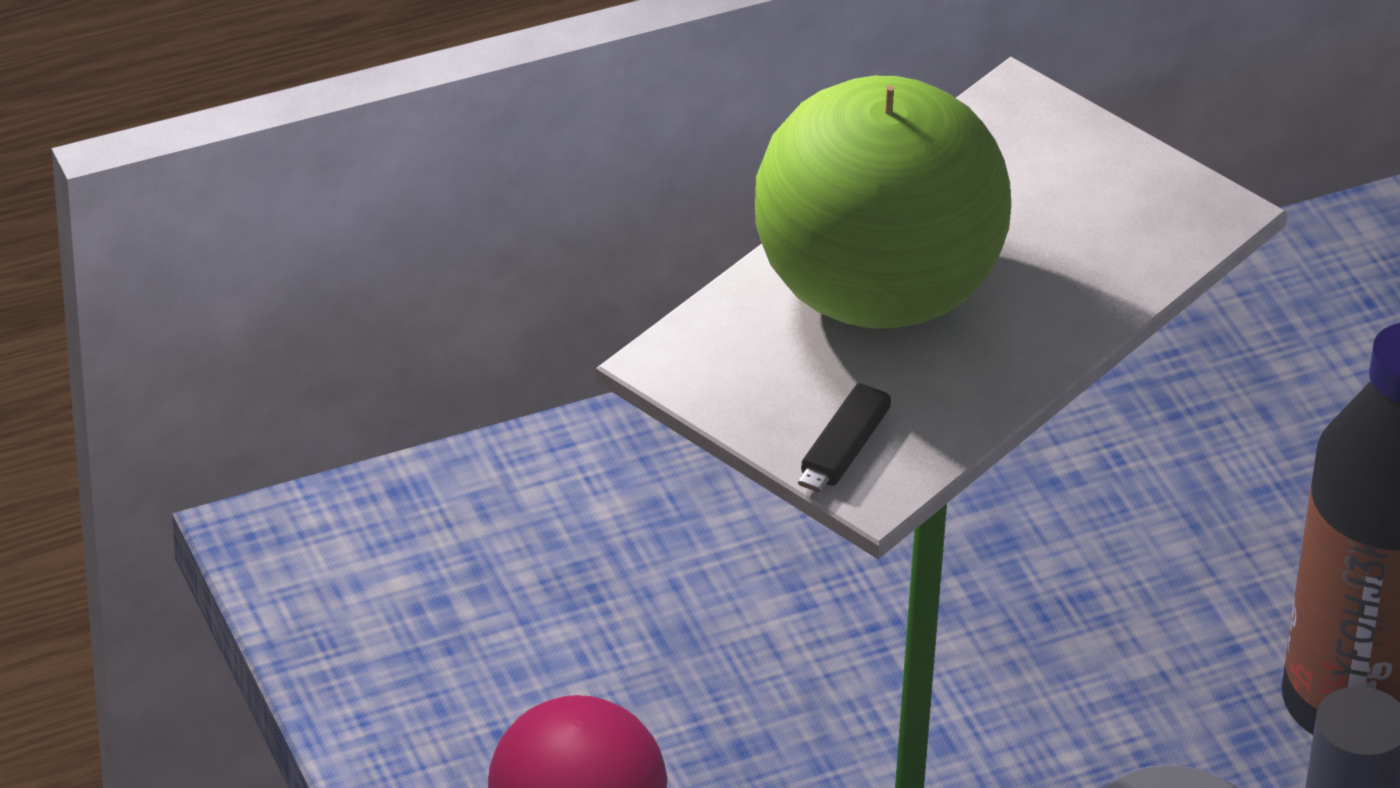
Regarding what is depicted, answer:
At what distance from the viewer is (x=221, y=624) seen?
80.96 inches

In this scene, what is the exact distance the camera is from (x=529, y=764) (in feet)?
6.28

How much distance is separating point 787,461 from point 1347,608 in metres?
0.37

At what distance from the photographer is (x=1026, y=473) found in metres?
2.12

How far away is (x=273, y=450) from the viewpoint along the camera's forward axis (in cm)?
220.8

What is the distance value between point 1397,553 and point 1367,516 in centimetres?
2.1

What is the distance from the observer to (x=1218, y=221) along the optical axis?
1.75 m

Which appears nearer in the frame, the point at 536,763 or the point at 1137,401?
the point at 536,763

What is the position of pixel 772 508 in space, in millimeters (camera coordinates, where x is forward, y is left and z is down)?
(2097, -29, 46)

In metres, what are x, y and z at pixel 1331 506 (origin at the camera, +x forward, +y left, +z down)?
(1.937, -0.234, 0.042)

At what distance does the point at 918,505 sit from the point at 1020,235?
0.13 meters

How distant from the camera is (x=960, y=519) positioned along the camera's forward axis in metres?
2.10

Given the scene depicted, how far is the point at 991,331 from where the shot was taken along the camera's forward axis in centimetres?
171.2

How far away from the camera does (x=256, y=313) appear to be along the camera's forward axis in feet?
7.06

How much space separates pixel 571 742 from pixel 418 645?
0.14 metres

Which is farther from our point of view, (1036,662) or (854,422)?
(1036,662)
